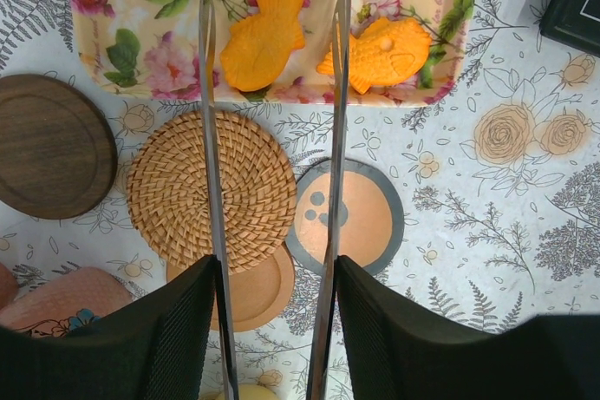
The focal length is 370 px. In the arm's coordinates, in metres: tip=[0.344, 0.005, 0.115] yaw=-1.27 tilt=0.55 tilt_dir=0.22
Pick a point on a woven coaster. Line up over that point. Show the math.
Woven coaster: at (174, 192)
Going straight down, the gripper lands at: (272, 195)
Error right in the image: about -0.061 m
Error up in the image: about 0.003 m
Image right, in the arm's axes = (cos(yaw), sin(yaw)) = (cos(-1.27), sin(-1.27)) = (0.296, -0.955)
Image up, in the arm's axes = (-sin(yaw), cos(yaw)) = (0.955, 0.296)
Move = error right * image right + error up * image up = -0.061 * (0.296, -0.955) + 0.003 * (0.955, 0.296) = (-0.015, 0.059) m
Target = tip + move = (0.344, 0.005) + (-0.015, 0.059) = (0.329, 0.064) m
Distance to move = sqrt((-0.015)^2 + 0.059^2) = 0.061 m
Lined up to begin with (within 0.02 m)? 0.061 >= 0.02, so no
